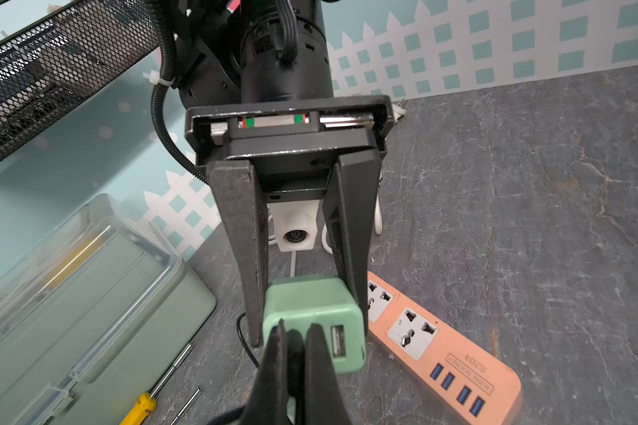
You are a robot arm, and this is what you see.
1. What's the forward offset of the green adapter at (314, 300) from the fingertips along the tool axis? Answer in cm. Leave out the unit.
1.7
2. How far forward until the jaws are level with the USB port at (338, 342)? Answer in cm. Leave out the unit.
0.7
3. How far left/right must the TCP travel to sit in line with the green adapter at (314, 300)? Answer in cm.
right by 0.7
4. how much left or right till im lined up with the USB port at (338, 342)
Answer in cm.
right by 1.6
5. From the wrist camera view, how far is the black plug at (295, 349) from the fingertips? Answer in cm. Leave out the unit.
0.6
